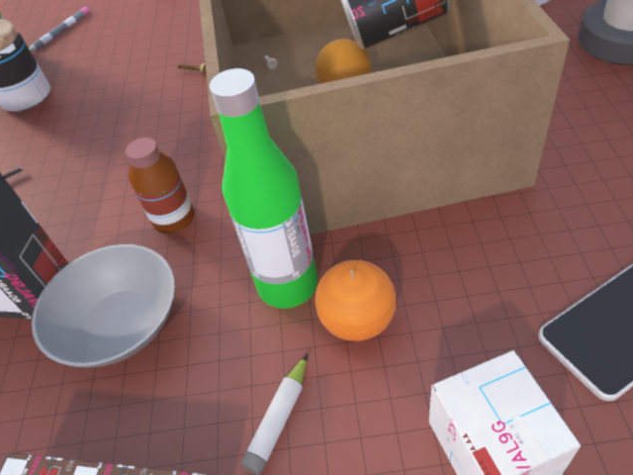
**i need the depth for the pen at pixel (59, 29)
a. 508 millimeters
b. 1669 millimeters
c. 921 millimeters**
c

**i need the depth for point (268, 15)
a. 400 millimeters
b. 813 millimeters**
b

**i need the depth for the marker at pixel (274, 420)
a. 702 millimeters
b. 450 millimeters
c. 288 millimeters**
b

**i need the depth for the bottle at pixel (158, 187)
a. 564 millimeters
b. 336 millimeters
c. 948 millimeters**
a

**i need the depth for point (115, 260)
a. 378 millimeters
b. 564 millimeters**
b

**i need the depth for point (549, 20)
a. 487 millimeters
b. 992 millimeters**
a

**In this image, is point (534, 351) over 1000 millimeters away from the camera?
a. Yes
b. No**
b

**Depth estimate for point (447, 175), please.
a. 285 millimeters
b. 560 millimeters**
b

